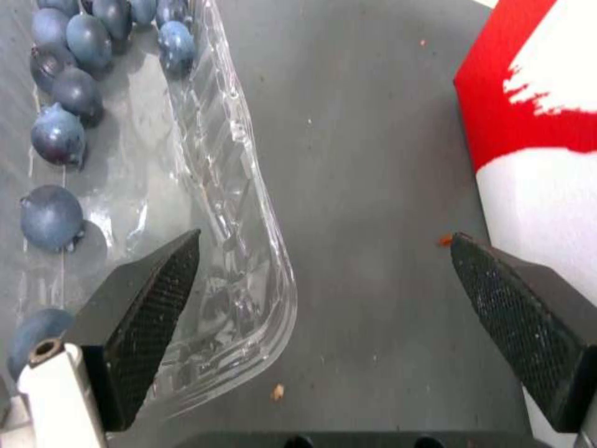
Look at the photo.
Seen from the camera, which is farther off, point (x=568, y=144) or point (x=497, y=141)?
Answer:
Point (x=497, y=141)
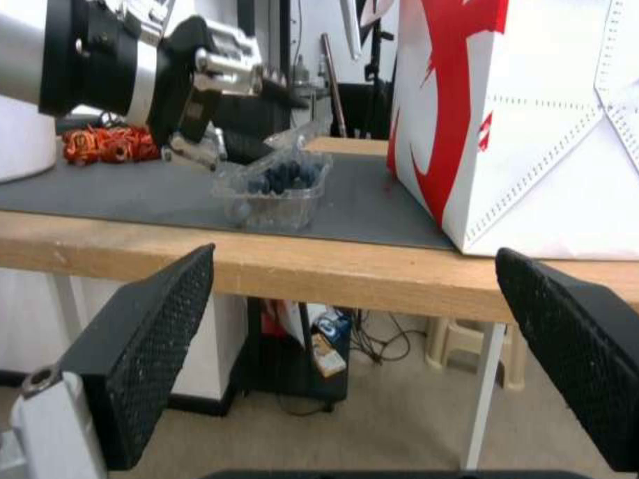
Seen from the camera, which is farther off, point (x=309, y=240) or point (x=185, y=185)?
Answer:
Point (x=185, y=185)
